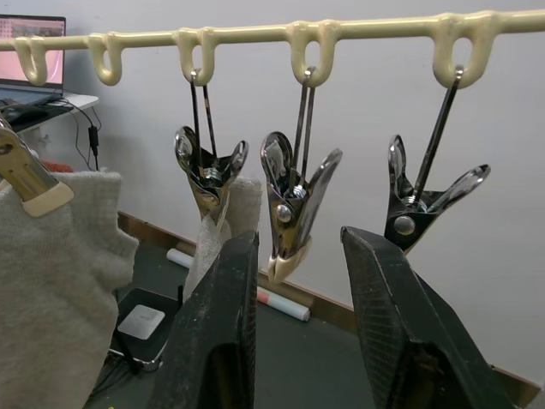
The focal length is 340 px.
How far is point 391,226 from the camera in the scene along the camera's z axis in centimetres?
14.8

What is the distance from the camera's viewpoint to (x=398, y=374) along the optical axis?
6.5 centimetres

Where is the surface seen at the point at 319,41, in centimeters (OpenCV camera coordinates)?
(1.9, -6.6, 13.6)

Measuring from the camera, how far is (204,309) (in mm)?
67

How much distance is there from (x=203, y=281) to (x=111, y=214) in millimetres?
179

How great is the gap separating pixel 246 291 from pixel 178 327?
0.015 metres

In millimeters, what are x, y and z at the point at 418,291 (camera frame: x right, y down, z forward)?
(30, 18, 69)

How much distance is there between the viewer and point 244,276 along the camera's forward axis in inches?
2.90

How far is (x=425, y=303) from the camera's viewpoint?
6.7 centimetres

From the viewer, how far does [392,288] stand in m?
0.069

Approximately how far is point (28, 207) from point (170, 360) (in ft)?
0.534

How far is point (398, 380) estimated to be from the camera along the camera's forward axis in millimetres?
65

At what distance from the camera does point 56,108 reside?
3.177 feet

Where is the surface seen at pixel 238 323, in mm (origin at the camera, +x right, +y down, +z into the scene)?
(-6, 22, 63)

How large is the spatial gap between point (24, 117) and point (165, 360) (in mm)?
1077

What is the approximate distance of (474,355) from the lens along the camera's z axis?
2.36 inches
